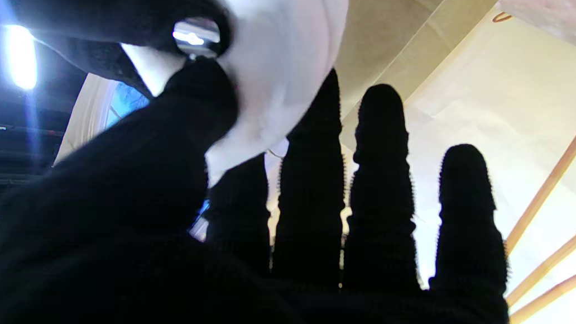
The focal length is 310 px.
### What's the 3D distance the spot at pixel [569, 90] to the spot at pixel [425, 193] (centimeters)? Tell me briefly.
Somewhere around 23.0 cm.

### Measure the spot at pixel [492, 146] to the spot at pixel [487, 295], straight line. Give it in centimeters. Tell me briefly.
About 41.7 cm.

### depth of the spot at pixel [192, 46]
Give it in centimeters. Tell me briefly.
Roughly 10.7 cm from the viewpoint.

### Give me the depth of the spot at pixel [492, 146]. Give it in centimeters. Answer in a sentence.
The spot at pixel [492, 146] sits about 43.7 cm away.

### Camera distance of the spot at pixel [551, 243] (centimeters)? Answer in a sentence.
The spot at pixel [551, 243] sits about 37.8 cm away.

